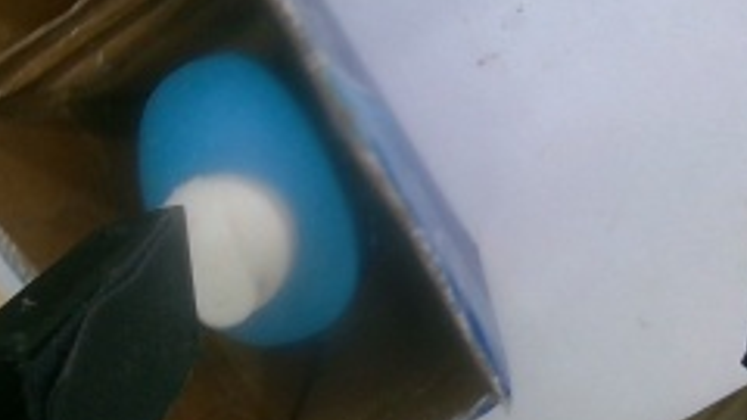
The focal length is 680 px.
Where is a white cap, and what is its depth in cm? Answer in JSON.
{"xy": [238, 216], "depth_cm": 15.2}
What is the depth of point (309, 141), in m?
0.184
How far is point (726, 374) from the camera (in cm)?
36.1
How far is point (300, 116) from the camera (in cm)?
18.8
